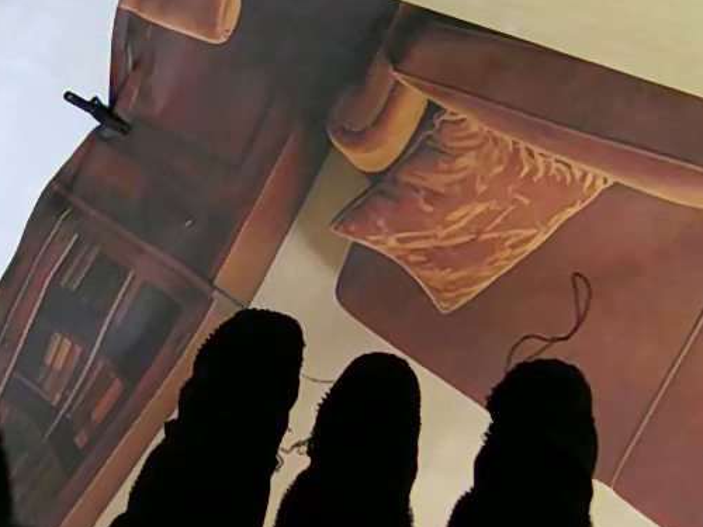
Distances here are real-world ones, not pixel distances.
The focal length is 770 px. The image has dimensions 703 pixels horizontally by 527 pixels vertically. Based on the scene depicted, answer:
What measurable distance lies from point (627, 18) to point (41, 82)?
81.9 cm

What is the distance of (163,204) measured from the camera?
949 millimetres

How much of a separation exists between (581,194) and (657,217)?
7.3 cm

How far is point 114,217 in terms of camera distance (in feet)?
3.17

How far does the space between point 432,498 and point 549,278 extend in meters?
0.27

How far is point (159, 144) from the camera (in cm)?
95.1

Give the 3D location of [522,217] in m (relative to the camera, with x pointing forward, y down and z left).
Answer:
(0.869, -0.049, -0.174)

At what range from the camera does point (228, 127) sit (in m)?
0.93

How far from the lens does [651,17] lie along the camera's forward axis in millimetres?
519

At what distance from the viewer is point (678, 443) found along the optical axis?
2.477 ft

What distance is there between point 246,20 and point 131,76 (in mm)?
167

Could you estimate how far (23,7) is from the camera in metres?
1.00

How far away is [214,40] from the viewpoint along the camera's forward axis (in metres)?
0.94

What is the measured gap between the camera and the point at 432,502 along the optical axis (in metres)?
0.87

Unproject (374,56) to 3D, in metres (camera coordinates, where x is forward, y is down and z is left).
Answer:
(0.899, -0.235, -0.021)

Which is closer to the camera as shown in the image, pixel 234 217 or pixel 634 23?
pixel 634 23

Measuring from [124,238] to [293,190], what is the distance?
233 millimetres

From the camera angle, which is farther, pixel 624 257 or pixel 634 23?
pixel 624 257

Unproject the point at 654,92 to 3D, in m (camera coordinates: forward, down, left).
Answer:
(0.789, -0.160, -0.275)

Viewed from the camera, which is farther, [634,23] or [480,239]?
[480,239]

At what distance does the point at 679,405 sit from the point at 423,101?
15.59 inches
